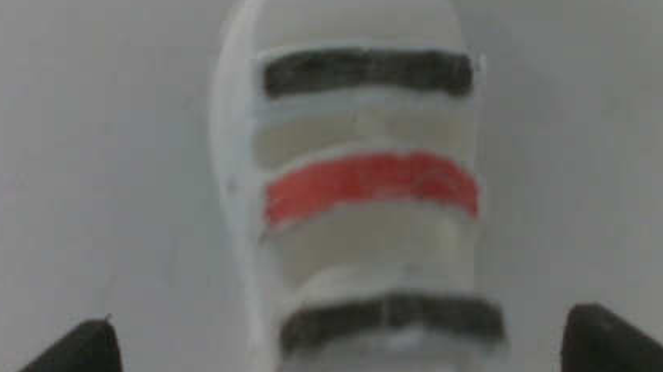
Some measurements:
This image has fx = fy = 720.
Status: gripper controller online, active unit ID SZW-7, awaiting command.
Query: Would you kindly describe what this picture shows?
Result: The picture is a blurry close view of a white, rounded, elongated object crossed by two dark bands with a red band between them, with dark gripper tips at the lower corners.
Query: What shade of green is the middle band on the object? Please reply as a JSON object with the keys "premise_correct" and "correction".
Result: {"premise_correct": false, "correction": "The middle band is red, not green."}
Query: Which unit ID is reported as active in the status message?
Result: The active unit ID is SZW-7.
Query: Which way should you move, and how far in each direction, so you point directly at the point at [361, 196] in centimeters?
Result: 0.3 cm to the right; 1.7 cm up
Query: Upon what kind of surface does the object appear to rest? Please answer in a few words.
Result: A plain, pale grey surface.
